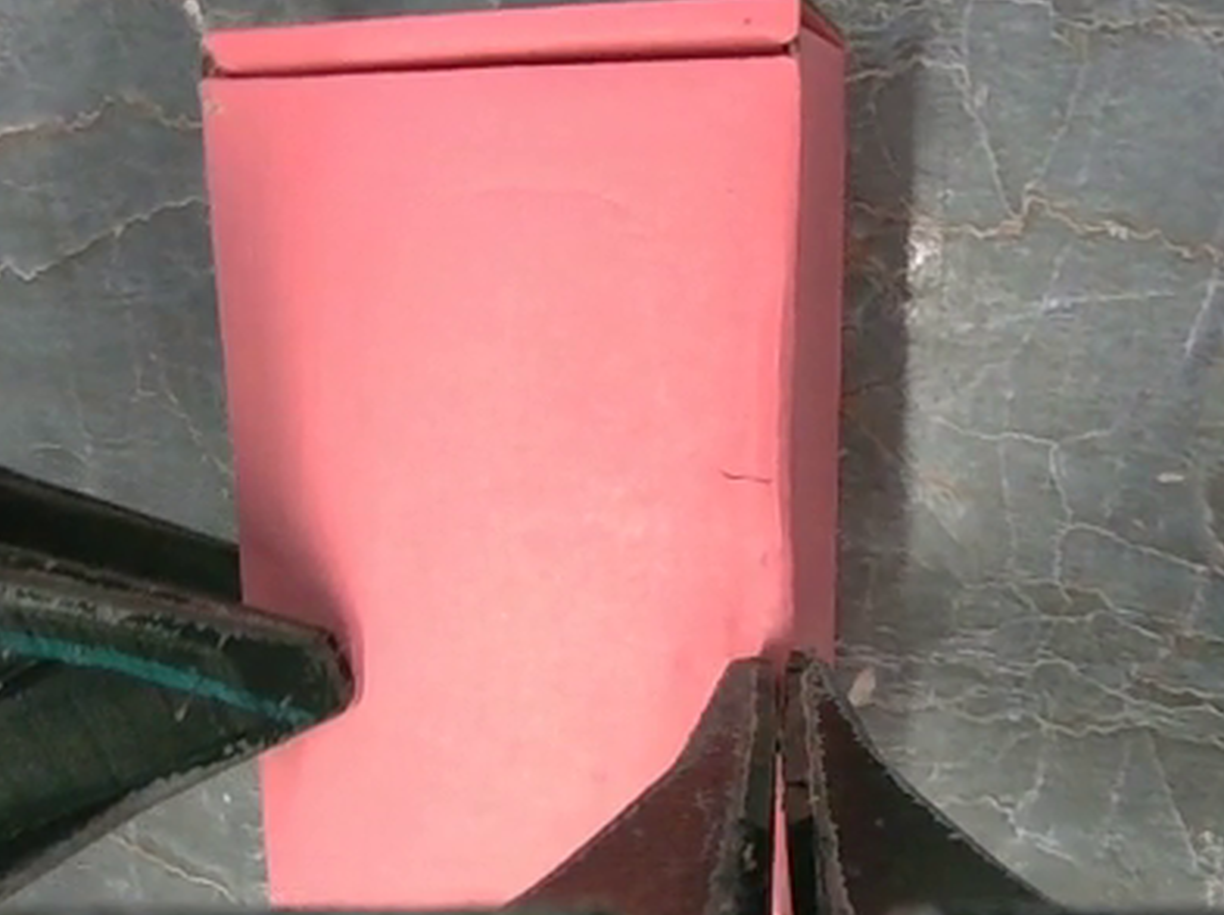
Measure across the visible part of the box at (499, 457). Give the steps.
Physical span ≈ 8.2 cm
Edges: (238, 475), (835, 434)
Span in the image = √((835 - 238)² + (475 - 434)²) = 598 px
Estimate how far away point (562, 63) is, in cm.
14.4
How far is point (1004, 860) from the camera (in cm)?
17.1
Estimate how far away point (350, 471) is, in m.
0.16
